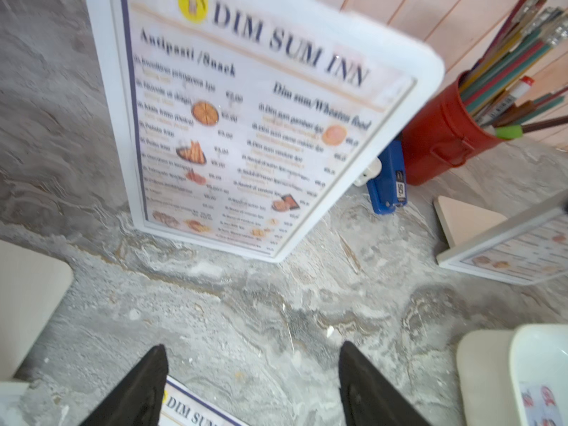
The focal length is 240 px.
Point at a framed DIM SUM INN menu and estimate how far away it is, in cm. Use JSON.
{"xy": [261, 96], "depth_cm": 12.8}
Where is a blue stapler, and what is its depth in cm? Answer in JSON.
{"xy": [387, 188], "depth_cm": 31.9}
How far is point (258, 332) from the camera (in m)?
0.258
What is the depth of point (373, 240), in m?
0.325
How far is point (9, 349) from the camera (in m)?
0.206
